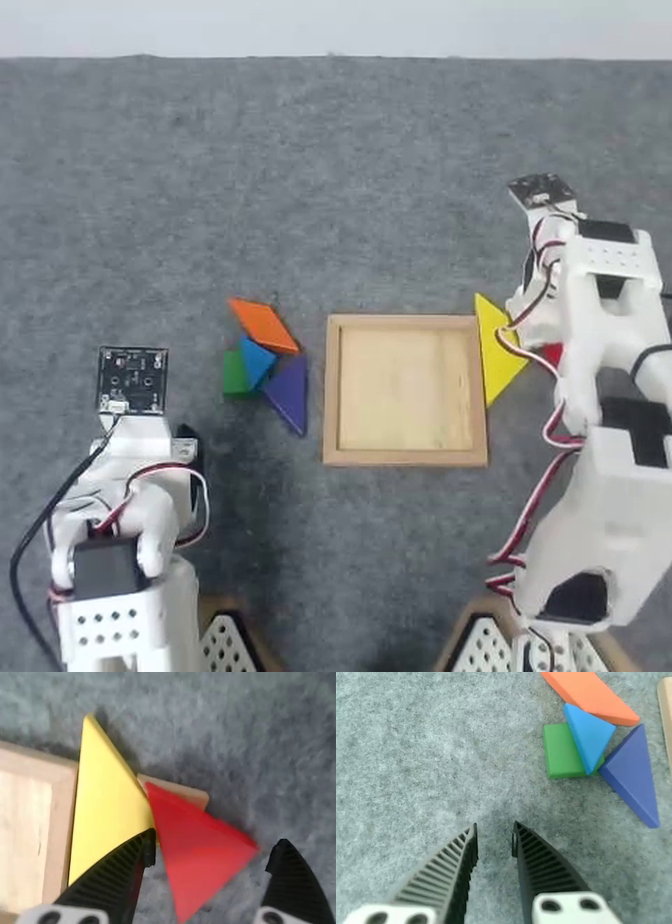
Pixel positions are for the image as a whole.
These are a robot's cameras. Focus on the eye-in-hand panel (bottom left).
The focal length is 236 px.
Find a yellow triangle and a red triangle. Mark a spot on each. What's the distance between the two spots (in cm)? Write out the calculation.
Yellow triangle: pixel (105, 809), depth ≈ 11.7 cm
Red triangle: pixel (195, 850), depth ≈ 11.5 cm
Gap in the image plane ≈ 4.9 cm
Depth gap = 11.7 − 11.5 = 0.2 cm
Total distance = √(gap in the image plane² + depth gap²) = √(4.9² + 0.2²) = 4.9 cm
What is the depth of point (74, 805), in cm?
11.7
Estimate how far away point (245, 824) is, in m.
0.125
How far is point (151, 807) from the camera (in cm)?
10.9
